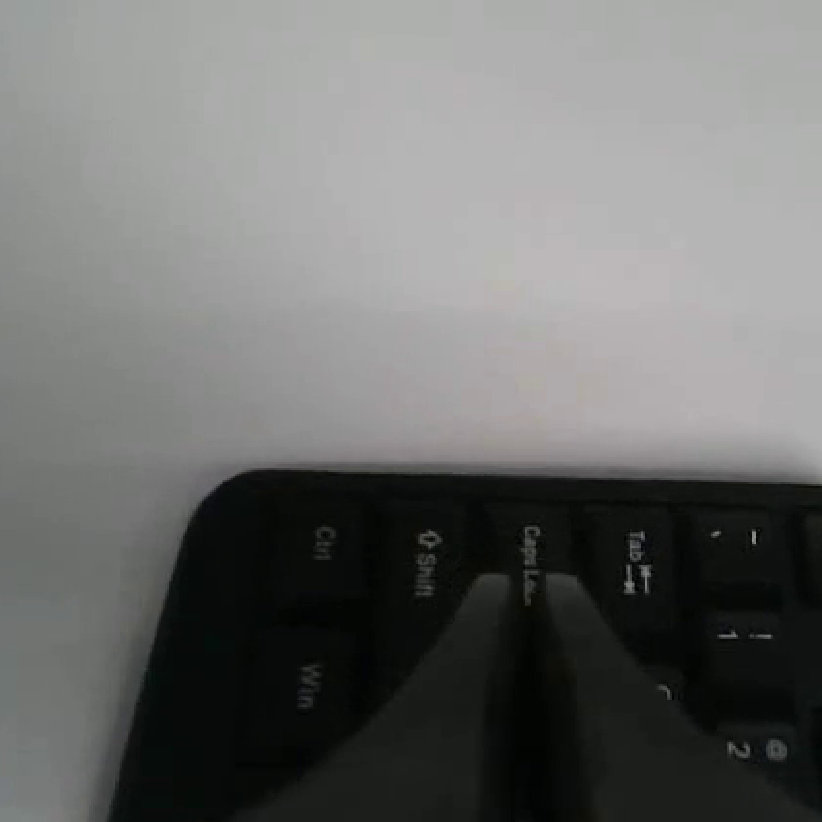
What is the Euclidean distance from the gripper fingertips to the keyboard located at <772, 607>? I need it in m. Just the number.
0.070

